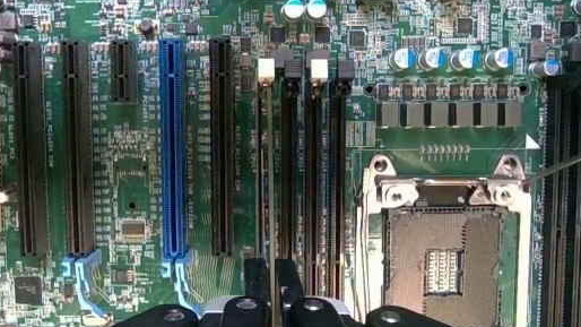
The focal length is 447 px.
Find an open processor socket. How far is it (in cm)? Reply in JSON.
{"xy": [446, 254], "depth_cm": 19.3}
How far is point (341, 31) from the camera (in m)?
0.189
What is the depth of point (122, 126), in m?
0.193
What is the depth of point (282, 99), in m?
0.187
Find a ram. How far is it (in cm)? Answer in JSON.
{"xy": [266, 176], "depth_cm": 19.1}
